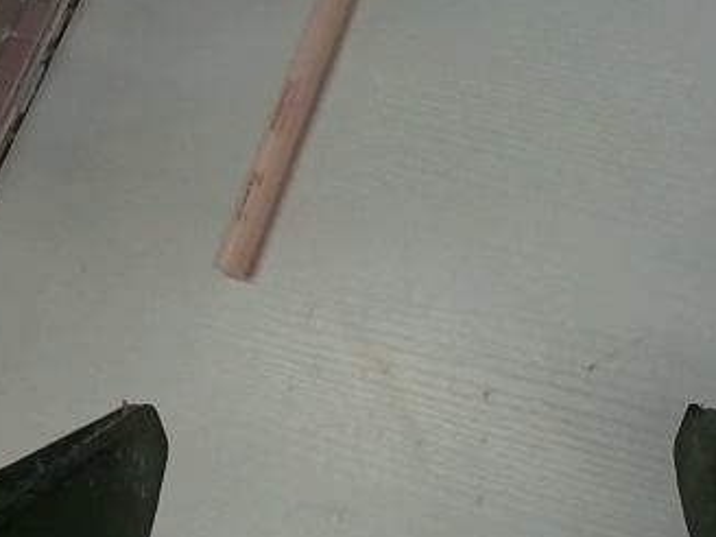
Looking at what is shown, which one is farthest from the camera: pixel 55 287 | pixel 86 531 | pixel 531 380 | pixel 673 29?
pixel 55 287

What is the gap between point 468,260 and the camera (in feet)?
1.00

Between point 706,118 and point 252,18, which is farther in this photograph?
point 252,18

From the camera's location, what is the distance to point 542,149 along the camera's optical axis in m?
0.31

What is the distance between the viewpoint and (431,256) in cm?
30.8

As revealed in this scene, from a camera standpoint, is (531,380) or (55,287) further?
(55,287)

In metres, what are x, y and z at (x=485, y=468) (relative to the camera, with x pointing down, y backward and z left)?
(0.066, -0.279, -0.042)

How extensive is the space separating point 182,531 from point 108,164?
0.500 ft

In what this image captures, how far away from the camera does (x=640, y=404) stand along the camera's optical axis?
27.1 cm

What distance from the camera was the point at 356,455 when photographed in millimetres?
293

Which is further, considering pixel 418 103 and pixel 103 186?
pixel 103 186

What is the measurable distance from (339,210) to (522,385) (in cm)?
9.5

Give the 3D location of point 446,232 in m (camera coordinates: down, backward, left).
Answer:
(-0.013, -0.309, -0.032)

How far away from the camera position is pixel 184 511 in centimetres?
30.4

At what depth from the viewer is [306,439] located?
299 millimetres

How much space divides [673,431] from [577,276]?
6.1 cm

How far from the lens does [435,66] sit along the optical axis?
332 mm

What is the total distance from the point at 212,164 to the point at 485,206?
11.1 centimetres

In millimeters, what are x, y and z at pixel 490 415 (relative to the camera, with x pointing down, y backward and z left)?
(49, -284, -44)

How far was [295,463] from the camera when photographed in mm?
298

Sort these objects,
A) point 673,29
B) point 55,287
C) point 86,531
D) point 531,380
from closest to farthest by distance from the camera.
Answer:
1. point 86,531
2. point 531,380
3. point 673,29
4. point 55,287

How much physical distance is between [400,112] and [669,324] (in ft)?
0.42

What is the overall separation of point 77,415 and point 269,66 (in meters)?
0.16
